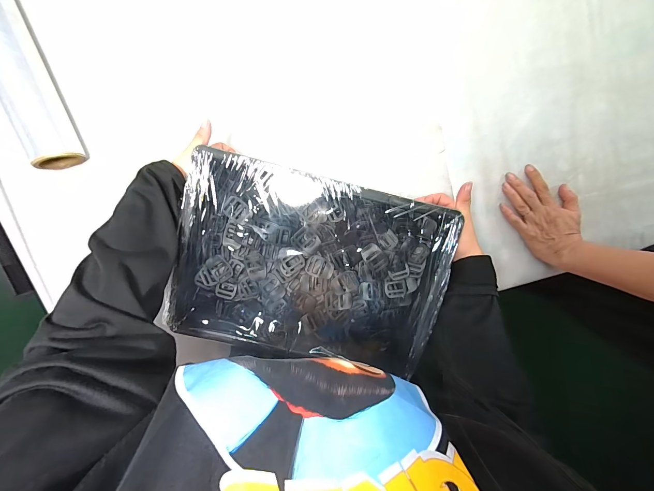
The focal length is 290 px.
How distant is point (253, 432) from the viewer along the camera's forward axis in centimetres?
17.1

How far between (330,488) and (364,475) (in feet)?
0.072

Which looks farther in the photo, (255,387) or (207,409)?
(255,387)

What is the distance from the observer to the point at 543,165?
0.478 meters

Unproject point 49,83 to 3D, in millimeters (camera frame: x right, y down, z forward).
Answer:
(-403, -235, 417)

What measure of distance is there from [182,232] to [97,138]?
1.304 feet

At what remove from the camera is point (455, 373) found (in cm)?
33.3

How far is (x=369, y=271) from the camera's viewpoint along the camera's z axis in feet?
1.318

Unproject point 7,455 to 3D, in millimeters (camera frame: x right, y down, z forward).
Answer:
(-169, 111, 152)

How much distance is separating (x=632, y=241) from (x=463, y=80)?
413 millimetres

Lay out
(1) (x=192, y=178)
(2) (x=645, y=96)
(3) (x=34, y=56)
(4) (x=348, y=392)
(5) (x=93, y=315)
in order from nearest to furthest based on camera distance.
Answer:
(4) (x=348, y=392) < (5) (x=93, y=315) < (1) (x=192, y=178) < (3) (x=34, y=56) < (2) (x=645, y=96)

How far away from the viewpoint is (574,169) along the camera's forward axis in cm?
48.3

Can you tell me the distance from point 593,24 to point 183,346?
83.1 centimetres

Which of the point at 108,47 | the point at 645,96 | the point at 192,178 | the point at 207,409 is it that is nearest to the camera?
the point at 207,409

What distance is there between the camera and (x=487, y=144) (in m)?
0.466

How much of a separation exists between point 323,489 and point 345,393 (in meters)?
0.062

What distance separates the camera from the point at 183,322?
1.238 feet

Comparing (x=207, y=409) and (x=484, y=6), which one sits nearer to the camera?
(x=207, y=409)

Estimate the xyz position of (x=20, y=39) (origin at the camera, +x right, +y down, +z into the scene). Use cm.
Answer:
(-42.4, -28.5, 39.8)

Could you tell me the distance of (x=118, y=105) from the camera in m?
0.554

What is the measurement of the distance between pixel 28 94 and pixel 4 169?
15.8 centimetres

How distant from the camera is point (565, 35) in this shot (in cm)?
44.2

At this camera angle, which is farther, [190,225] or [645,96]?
[645,96]
